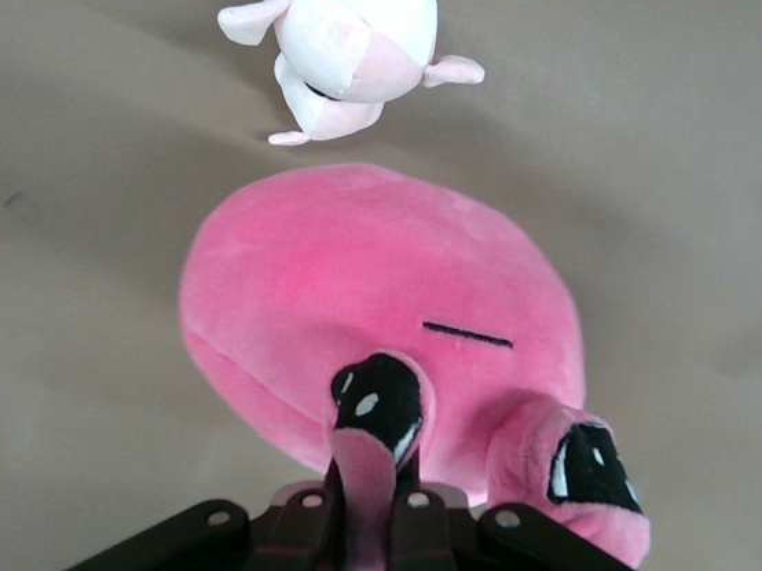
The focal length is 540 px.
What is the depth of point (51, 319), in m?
0.488
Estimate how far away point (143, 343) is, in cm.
51.5
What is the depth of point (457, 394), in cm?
18.9
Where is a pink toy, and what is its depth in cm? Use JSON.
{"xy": [374, 318], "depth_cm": 19.5}
